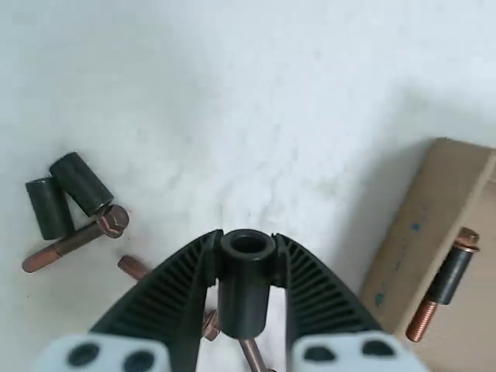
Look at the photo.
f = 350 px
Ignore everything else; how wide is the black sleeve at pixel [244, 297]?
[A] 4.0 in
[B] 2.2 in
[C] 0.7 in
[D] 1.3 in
[C] 0.7 in
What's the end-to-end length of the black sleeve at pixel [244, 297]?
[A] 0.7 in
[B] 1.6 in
[B] 1.6 in
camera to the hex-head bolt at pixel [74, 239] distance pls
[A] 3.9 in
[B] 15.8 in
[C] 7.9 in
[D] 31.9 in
[C] 7.9 in
